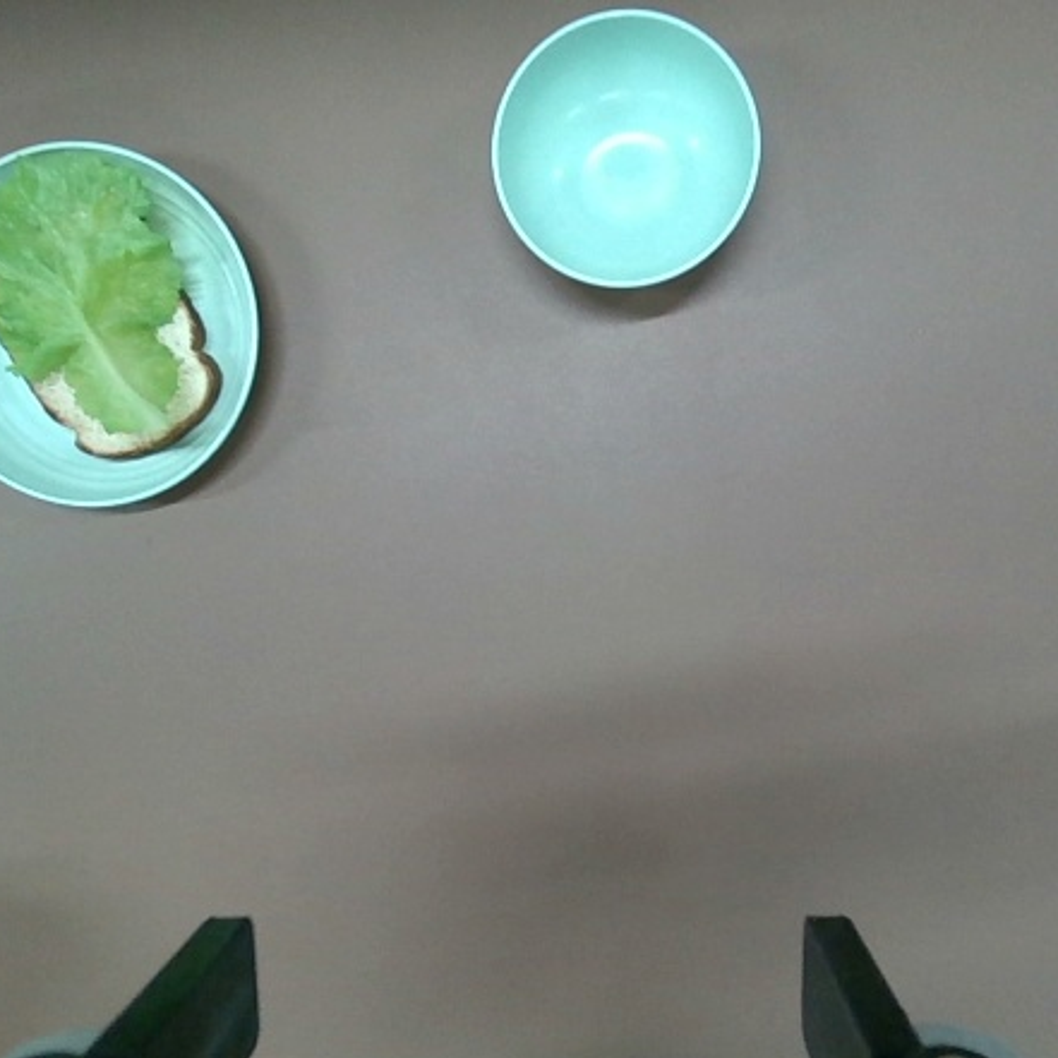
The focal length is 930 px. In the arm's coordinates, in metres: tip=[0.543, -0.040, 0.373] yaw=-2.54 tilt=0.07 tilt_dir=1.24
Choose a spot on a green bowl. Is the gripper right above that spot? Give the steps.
Green bowl: at (629, 149)
Where the gripper would land: (608, 610)
Gap right in the picture ~ 0.015 m
Gap up in the picture ~ 0.252 m
Picture right, in the arm's axes = (cos(yaw), sin(yaw)) = (cos(-2.54), sin(-2.54)) = (-0.824, -0.566)
Picture up, in the arm's axes = (-sin(yaw), cos(yaw)) = (0.566, -0.824)
Move = gap right * picture right + gap up * picture up = 0.015 * (-0.824, -0.566) + 0.252 * (0.566, -0.824) = (0.130, -0.216) m
Goal = tip + move = (0.543, -0.040) + (0.130, -0.216) = (0.673, -0.256) m
Length of the move = sqrt(0.130**2 + (-0.216)**2) = 0.252 m
Lined up (within 0.02 m)? 0.252 >= 0.02, so no
